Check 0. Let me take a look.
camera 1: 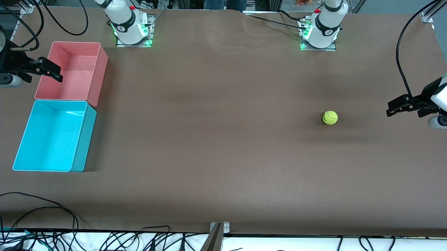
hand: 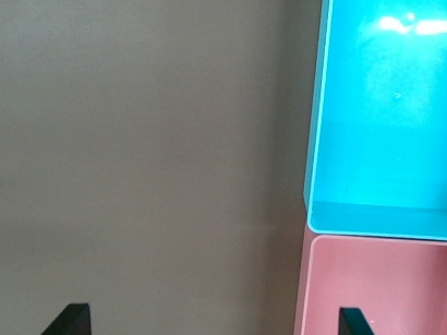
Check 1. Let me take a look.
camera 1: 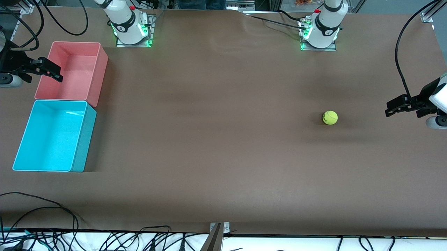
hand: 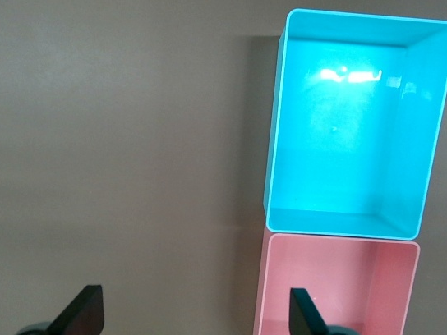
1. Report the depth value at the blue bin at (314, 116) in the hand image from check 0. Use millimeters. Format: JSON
{"result_mm": 503}
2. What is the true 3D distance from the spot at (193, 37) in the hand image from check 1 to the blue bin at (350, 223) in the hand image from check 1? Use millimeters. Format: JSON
{"result_mm": 410}
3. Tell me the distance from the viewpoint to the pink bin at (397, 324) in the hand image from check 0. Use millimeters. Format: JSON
{"result_mm": 608}
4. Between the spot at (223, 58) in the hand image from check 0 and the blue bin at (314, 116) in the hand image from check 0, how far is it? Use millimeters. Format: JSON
{"result_mm": 142}
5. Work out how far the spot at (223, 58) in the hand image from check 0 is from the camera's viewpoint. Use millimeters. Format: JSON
{"result_mm": 546}
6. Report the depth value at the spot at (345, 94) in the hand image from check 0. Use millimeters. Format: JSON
{"result_mm": 550}
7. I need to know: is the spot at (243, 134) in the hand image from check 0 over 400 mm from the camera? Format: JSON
{"result": true}
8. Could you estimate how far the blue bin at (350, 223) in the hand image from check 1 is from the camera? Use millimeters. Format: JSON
{"result_mm": 539}
